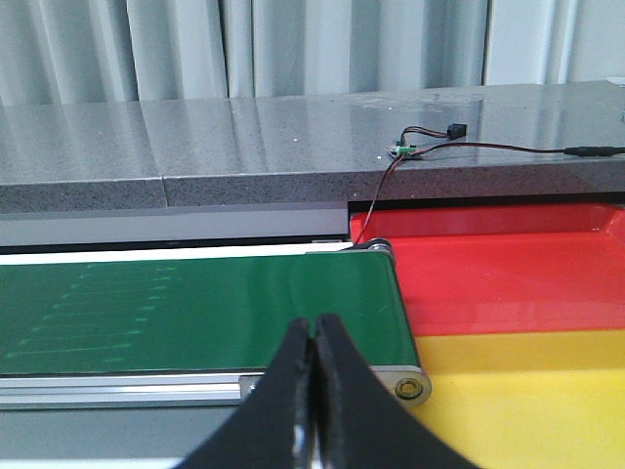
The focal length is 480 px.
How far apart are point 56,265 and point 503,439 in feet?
1.270

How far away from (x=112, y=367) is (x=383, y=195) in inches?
14.16

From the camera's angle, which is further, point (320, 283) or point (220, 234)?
point (220, 234)

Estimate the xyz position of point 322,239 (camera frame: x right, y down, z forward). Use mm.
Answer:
(17, 21, 612)

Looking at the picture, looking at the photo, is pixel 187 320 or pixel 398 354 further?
pixel 187 320

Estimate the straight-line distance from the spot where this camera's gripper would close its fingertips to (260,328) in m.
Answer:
0.222

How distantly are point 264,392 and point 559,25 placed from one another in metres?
1.219

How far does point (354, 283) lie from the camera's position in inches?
14.90

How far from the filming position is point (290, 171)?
22.48 inches

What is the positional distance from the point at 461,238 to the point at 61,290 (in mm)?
431

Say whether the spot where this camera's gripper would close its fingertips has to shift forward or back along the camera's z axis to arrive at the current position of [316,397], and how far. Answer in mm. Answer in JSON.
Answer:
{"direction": "back", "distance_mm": 25}

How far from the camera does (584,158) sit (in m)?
0.547

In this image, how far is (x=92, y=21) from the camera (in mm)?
1187

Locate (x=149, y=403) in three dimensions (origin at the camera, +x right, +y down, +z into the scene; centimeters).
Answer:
(-9.9, 11.1, 30.0)

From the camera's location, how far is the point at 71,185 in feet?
1.932

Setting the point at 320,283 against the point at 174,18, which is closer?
the point at 320,283

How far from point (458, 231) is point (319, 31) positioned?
0.782 metres

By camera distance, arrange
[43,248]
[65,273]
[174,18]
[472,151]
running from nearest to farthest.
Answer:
[65,273], [472,151], [43,248], [174,18]

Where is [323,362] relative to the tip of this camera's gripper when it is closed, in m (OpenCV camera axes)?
(0.000, -0.006, -0.027)

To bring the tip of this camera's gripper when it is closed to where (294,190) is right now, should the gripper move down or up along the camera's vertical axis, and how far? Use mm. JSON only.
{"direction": "up", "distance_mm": 71}

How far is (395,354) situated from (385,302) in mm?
59

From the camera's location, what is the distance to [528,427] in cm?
32.4

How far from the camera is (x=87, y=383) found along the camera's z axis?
0.298 metres

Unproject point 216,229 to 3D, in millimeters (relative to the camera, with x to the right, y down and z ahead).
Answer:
(-119, 8, 614)

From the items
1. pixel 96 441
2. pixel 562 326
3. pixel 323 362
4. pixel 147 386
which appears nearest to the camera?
pixel 323 362

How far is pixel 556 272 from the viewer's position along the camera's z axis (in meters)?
0.502

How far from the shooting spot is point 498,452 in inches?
12.10
